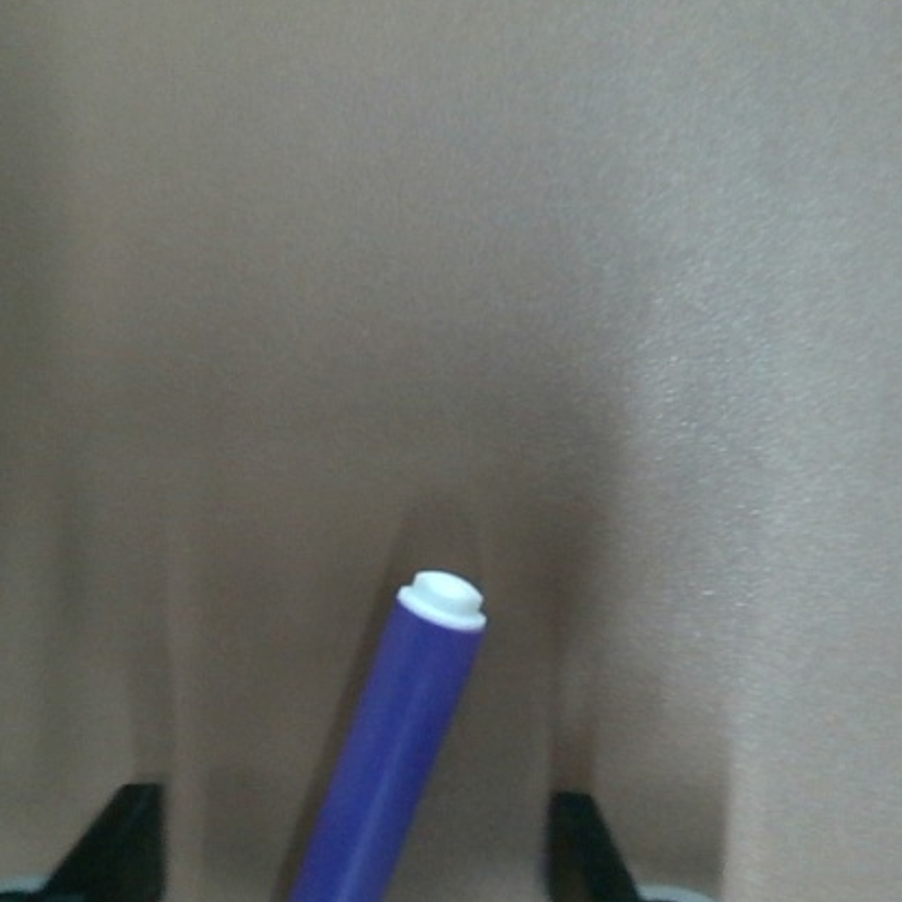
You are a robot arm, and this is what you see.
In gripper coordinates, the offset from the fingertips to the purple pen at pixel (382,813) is 6 mm to the right, 14 mm up and 26 mm back.
